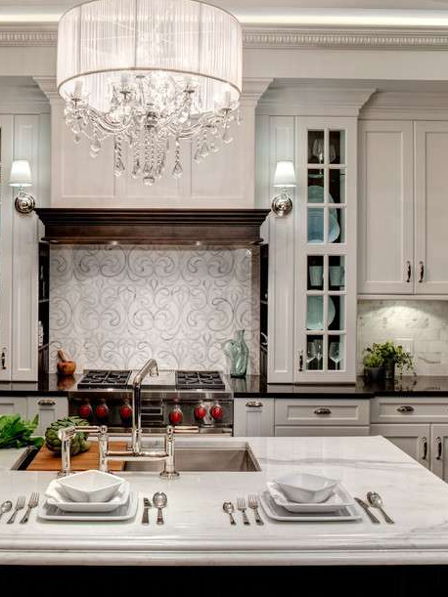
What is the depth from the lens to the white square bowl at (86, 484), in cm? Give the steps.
Edge pixels: (55, 482), (125, 482)
True size across the line of sight ≈ 18.5 cm
Size in pixels = 125 - 55 = 70 px
Focal length ≈ 700 px
Depth = focal length · true size / size in pixels = 700 · 18.5 / 70 = 185.0 cm
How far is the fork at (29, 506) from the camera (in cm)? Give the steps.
Edge pixels: (36, 492), (24, 523)
True size across the line of sight ≈ 8.9 cm
Size in pixels = √((36 - 24)² + (523 - 492)²) = 33 px
Depth = focal length · true size / size in pixels = 700 · 8.9 / 33 = 188.8 cm
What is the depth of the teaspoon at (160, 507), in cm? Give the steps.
Edge pixels: (159, 491), (159, 524)
True size across the line of sight ≈ 8.9 cm
Size in pixels = 524 - 491 = 33 px
Depth = focal length · true size / size in pixels = 700 · 8.9 / 33 = 188.8 cm
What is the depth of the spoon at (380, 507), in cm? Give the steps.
Edge pixels: (367, 492), (394, 523)
True size across the line of sight ≈ 11.2 cm
Size in pixels = √((394 - 367)² + (523 - 492)²) = 41 px
Depth = focal length · true size / size in pixels = 700 · 11.2 / 41 = 191.2 cm
